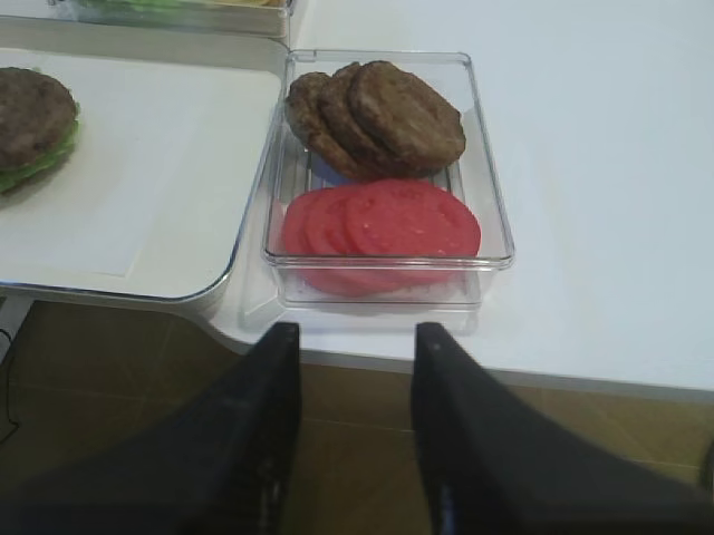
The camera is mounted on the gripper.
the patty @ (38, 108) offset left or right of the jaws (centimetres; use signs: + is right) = -20.6
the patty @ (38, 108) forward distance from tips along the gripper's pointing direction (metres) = 0.261
